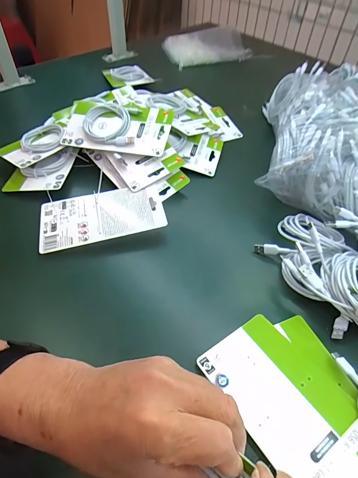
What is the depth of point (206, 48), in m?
0.809
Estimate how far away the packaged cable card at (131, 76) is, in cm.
77.2
